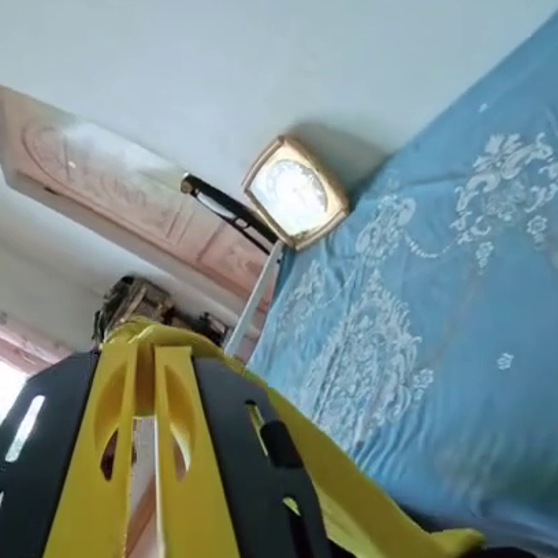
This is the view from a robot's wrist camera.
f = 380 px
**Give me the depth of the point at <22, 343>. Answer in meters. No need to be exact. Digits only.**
3.1

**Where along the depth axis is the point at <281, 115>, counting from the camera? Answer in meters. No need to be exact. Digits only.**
1.5

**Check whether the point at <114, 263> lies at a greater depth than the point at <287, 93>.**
Yes.

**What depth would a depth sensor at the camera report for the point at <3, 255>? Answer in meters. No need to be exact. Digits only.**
3.3

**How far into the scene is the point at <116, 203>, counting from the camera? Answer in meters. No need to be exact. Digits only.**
2.6

